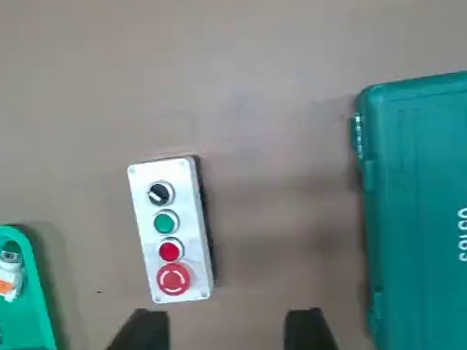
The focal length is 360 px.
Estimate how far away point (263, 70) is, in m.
0.440
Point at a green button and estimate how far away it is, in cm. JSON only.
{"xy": [165, 221], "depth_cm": 40.4}
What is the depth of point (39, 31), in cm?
44.2
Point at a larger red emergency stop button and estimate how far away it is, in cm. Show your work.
Pixel: (172, 277)
Edge pixels: (157, 279), (190, 279)
Apparent span = 190 - 157 = 33 px
True span ~ 3.8 cm
Depth = focal length * true span / apparent span = 360 * 3.8 / 33 = 41.5 cm
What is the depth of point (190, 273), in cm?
42.3
